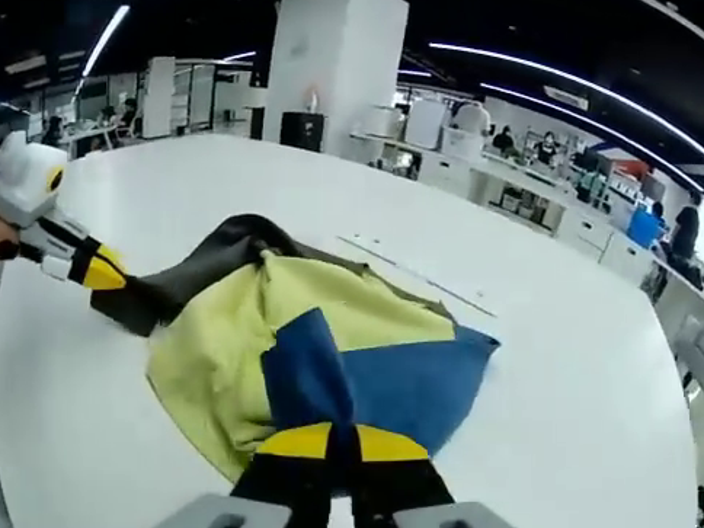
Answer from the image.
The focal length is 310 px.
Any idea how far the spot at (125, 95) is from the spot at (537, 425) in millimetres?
Roughly 6963 millimetres.
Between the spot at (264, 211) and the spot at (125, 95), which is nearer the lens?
The spot at (264, 211).
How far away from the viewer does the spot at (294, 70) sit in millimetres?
Roughly 2598 millimetres.
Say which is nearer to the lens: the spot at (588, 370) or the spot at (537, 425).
The spot at (537, 425).
